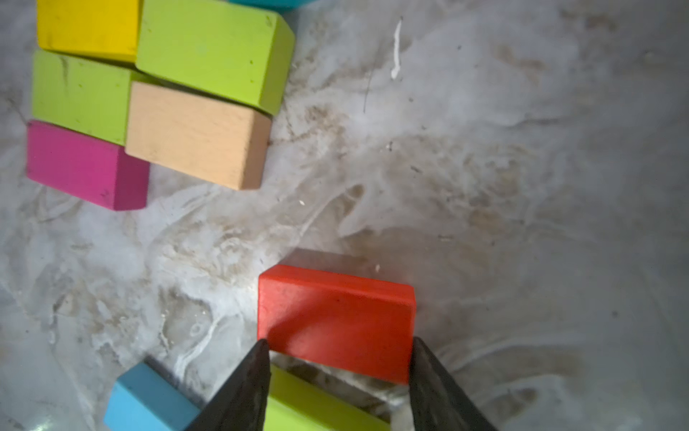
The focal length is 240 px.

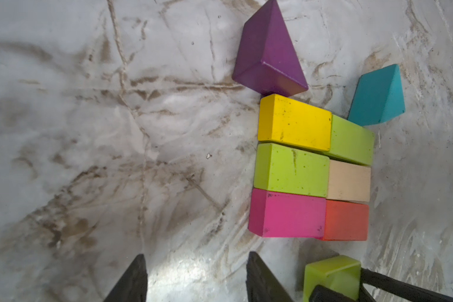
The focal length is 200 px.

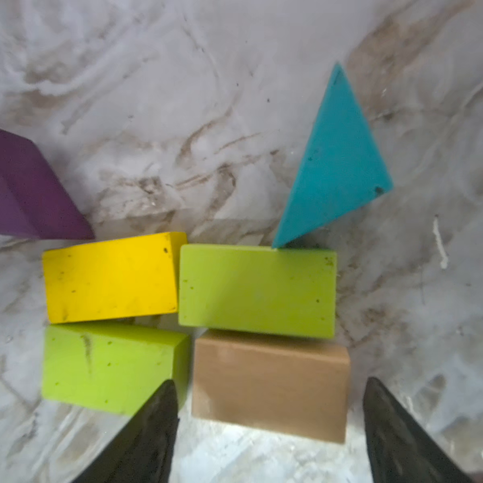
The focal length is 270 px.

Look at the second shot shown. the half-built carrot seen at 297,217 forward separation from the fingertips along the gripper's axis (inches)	2
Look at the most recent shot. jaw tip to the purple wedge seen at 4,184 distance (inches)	5
